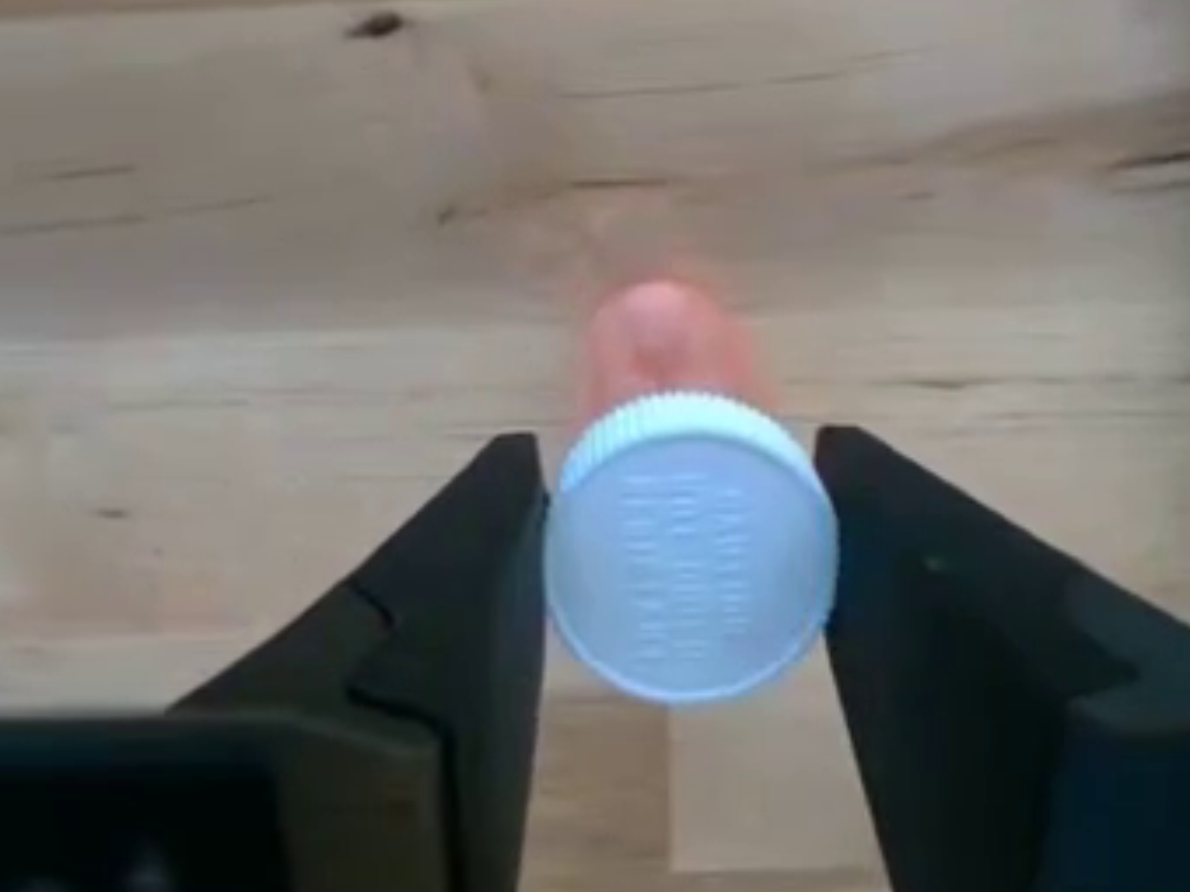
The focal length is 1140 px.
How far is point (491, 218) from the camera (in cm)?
15.4
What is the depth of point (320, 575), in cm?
16.7
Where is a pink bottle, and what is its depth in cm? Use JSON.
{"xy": [652, 334], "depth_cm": 15.3}
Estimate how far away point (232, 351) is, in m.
0.16
